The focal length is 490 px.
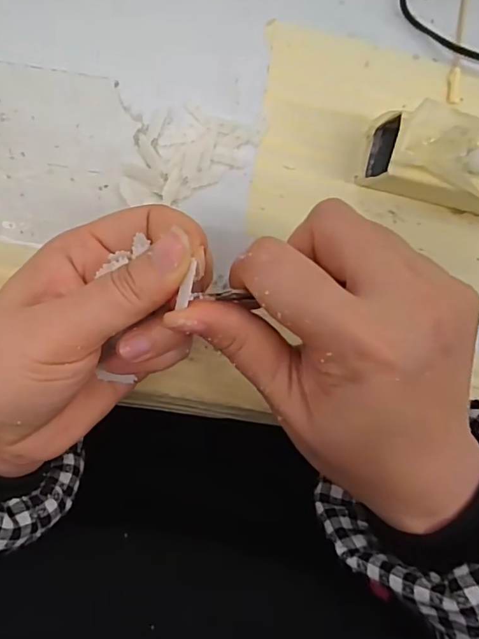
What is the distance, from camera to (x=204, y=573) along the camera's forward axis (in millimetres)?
314

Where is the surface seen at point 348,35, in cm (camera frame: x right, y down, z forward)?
(5.4, -14.5, 25.2)

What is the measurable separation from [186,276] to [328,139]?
0.133 meters

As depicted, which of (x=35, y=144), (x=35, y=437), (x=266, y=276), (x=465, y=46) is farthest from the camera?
(x=465, y=46)

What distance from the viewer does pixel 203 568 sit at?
31.5cm

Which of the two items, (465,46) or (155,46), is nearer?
(155,46)

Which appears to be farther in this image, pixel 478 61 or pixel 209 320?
pixel 478 61

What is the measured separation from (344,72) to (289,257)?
146 mm

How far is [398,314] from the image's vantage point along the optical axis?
0.538ft

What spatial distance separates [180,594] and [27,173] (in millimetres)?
258

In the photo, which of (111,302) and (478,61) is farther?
(478,61)

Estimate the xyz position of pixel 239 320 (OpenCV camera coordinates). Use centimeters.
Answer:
(-0.1, 0.0, 17.3)

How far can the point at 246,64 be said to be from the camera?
9.49 inches

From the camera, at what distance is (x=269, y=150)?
0.249m

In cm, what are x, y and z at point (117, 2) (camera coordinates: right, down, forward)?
(-6.0, -15.5, 22.4)

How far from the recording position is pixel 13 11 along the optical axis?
0.704 feet

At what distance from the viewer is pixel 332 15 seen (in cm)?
24.7

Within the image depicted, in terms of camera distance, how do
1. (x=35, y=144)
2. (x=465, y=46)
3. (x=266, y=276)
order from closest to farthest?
1. (x=266, y=276)
2. (x=35, y=144)
3. (x=465, y=46)

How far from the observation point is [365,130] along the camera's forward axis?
0.256m

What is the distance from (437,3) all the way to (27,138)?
221 mm

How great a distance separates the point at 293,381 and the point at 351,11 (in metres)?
0.195

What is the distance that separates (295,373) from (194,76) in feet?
0.504

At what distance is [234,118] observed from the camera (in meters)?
0.241
